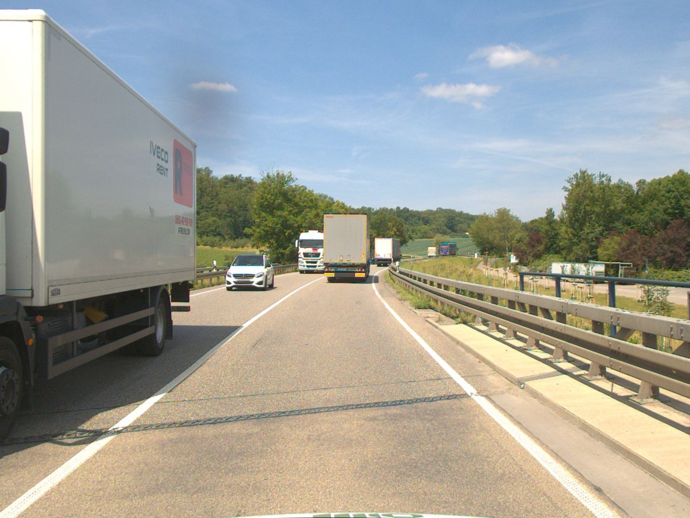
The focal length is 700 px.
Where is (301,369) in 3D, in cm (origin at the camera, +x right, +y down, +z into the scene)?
(-61, 147, 978)

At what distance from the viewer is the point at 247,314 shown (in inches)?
718

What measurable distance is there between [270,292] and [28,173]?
23584 millimetres

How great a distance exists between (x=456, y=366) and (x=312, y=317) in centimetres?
796

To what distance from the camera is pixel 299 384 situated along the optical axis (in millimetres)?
8457

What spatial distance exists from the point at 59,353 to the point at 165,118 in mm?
4988

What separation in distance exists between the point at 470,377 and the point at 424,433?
3206 millimetres

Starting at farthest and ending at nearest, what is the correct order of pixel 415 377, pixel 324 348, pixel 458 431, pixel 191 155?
1. pixel 191 155
2. pixel 324 348
3. pixel 415 377
4. pixel 458 431

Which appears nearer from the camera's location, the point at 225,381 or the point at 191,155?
the point at 225,381

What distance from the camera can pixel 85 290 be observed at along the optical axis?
23.6ft

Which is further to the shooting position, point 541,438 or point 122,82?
point 122,82

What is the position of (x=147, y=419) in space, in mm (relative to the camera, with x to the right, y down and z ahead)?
(-1882, 1453, 6594)

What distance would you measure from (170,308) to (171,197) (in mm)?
1713

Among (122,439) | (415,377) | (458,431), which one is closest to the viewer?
(122,439)

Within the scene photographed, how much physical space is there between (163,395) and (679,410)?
528cm

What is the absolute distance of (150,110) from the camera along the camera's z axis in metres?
9.82

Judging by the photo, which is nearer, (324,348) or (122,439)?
(122,439)

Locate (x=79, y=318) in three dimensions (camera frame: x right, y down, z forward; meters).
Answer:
(-2.82, 0.60, 7.35)

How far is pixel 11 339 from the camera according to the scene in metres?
6.02

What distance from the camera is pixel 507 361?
9.94 metres

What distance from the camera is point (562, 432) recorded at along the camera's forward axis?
640 cm

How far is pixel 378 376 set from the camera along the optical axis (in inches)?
361

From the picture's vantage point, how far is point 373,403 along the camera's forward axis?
7.61m
